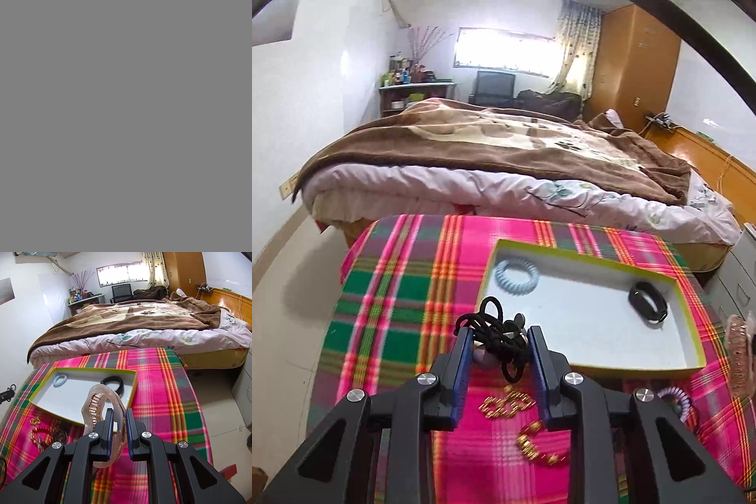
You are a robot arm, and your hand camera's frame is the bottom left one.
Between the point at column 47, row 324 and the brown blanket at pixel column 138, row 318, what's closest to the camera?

brown blanket at pixel column 138, row 318

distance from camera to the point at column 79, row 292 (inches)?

83.9

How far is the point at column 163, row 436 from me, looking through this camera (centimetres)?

19.0

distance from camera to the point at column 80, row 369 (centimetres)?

32.8

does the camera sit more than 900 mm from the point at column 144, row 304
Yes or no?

Yes

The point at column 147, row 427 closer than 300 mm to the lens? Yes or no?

Yes

